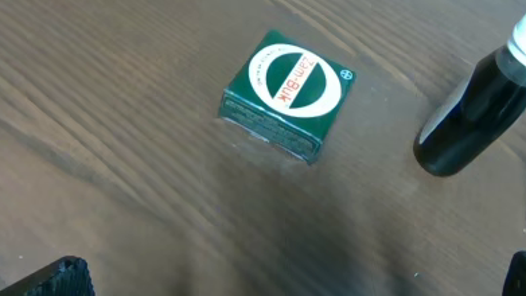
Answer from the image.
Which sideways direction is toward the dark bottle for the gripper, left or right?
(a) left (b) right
b
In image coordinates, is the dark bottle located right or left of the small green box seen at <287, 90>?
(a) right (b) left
a
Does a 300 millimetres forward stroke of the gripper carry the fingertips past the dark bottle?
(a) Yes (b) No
a
